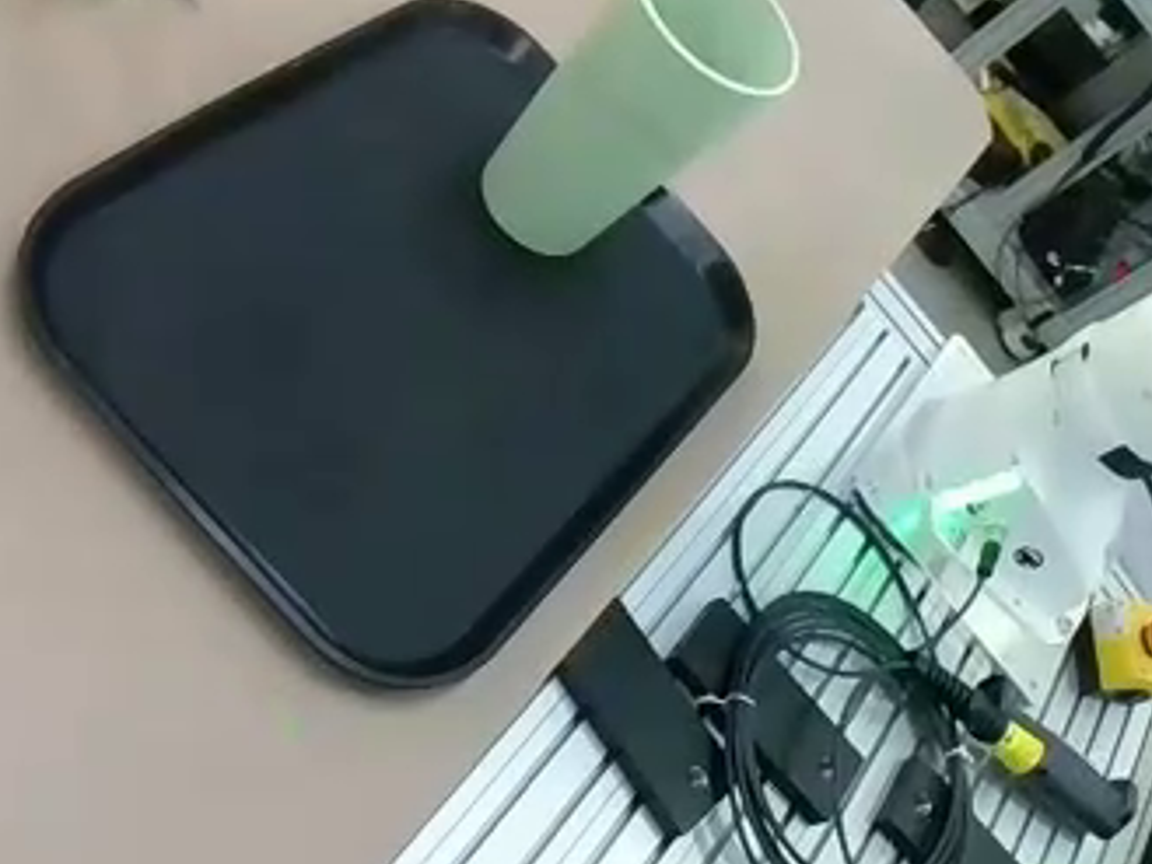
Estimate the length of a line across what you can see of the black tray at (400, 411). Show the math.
Physical span ≈ 26.6 cm
Edge pixels: (207, 109), (595, 538)
Span in pixels = √((595 - 207)² + (538 - 109)²) = 578 px
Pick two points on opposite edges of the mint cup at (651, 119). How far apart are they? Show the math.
Physical span ≈ 7.2 cm
Edge pixels: (569, 60), (700, 155)
Span in pixels = √((700 - 569)² + (155 - 60)²) = 162 px
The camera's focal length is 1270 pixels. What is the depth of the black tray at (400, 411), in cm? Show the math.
Distance = focal length × physical span / span in pixels = 1270 × 26.6 / 578 = 58.4 cm
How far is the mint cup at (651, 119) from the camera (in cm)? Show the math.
Distance = focal length × physical span / span in pixels = 1270 × 7.2 / 162 = 56.4 cm
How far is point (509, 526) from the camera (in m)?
0.56
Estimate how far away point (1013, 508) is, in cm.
91.6
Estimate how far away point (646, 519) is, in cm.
60.3
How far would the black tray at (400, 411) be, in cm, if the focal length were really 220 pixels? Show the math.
Distance = focal length × physical span / span in pixels = 220 × 26.6 / 578 = 10.1 cm
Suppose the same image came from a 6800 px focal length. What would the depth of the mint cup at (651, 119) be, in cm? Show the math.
Distance = focal length × physical span / span in pixels = 6800 × 7.2 / 162 = 302.2 cm
